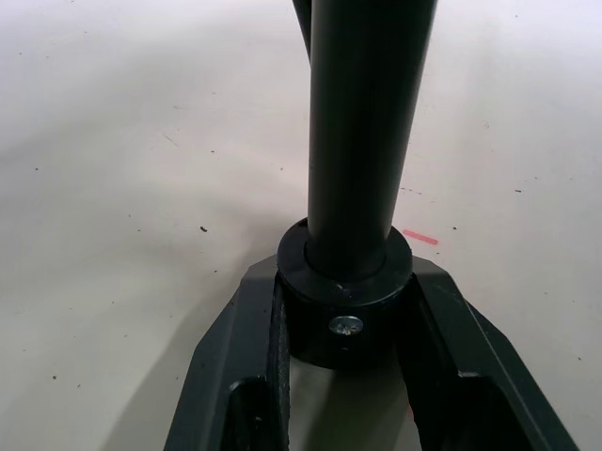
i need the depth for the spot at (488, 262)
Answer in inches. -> The spot at (488, 262) sits about 4.3 inches away.
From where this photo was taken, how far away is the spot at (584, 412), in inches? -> Estimated at 3.2 inches.
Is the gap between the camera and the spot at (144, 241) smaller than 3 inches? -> no
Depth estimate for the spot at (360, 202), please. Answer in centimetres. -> Roughly 6.2 centimetres.
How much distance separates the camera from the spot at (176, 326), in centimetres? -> I'd say 9.4 centimetres.
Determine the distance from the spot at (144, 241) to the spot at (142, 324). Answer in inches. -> Just about 1.1 inches.
